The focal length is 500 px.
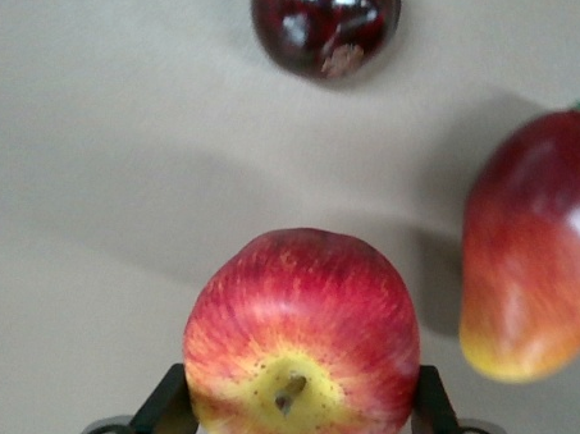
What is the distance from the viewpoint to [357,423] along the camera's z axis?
0.443 feet

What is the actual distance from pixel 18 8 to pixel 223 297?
0.693 feet

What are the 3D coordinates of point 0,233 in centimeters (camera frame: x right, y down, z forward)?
(-15.8, 0.9, 28.6)

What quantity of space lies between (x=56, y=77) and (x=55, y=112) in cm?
1.7

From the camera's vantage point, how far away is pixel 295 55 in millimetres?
200

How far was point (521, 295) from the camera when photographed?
190mm

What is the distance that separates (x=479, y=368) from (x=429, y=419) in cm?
10.8

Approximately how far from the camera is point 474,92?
0.745ft

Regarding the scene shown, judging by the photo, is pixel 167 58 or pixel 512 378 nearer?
pixel 512 378

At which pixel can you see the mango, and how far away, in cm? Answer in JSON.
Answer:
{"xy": [547, 246], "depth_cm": 18.1}

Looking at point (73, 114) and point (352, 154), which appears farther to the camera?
point (73, 114)

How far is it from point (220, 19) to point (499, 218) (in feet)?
0.522

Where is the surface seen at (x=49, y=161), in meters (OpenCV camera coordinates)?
(-0.126, -0.029, 0.272)

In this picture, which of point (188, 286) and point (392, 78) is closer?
point (392, 78)

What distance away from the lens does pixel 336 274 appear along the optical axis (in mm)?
133

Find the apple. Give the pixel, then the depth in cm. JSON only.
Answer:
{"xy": [301, 345], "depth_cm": 13.0}

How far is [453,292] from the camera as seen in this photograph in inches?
9.76

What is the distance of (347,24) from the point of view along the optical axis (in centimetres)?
19.0

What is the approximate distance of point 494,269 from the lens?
0.638 ft
